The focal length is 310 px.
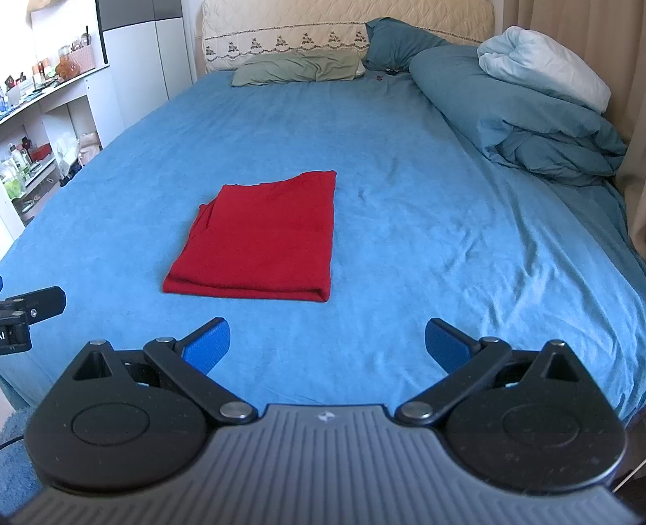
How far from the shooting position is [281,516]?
0.112ft

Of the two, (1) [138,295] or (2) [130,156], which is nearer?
(1) [138,295]

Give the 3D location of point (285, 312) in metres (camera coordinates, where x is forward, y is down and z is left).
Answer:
(0.401, 0.066, 0.050)

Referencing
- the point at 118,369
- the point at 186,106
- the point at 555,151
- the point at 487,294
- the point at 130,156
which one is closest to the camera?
the point at 118,369

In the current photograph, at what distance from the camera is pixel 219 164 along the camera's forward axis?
73.8 centimetres

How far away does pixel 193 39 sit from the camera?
1.564m

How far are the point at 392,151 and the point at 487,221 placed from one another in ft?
1.059

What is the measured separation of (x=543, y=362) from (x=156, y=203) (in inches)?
29.67

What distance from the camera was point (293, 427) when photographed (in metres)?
0.055

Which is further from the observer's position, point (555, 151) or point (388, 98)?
point (388, 98)

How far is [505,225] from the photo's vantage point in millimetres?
518

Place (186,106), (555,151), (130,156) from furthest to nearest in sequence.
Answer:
(186,106) → (130,156) → (555,151)

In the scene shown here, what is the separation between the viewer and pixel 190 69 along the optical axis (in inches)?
65.29

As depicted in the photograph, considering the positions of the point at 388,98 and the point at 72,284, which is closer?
the point at 72,284

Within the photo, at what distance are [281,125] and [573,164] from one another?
2.863 ft

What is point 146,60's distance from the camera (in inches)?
48.32

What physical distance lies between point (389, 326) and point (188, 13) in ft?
7.730

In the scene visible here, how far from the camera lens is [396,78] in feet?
4.398

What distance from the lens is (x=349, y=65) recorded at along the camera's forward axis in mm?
1378

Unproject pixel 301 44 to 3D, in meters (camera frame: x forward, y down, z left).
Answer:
(1.461, -1.273, 0.125)

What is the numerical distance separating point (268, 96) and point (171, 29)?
1151 mm

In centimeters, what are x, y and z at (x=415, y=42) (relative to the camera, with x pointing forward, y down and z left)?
(133.4, -122.7, -51.4)

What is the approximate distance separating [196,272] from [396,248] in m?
0.324
